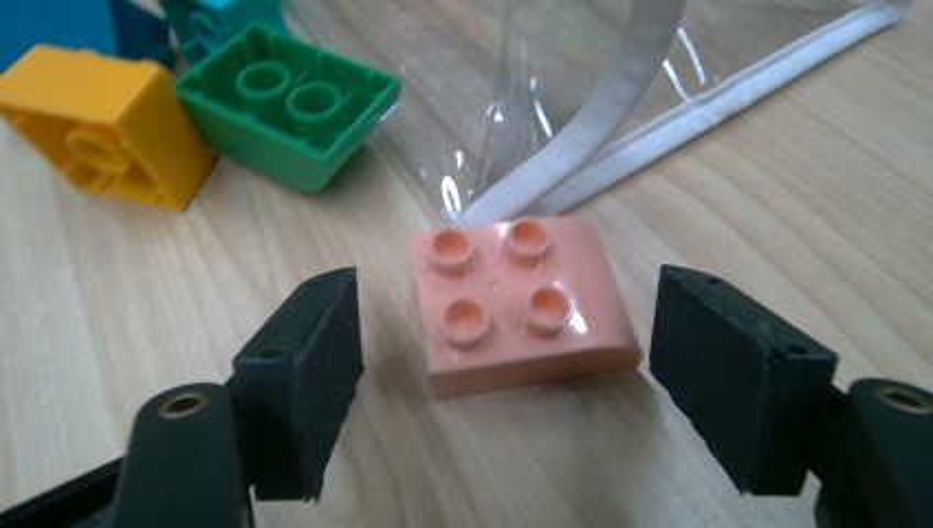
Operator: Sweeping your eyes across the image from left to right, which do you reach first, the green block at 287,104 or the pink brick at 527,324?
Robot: the green block
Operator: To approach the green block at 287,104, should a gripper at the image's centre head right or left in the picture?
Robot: left
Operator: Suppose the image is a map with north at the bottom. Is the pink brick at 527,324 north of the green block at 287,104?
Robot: yes
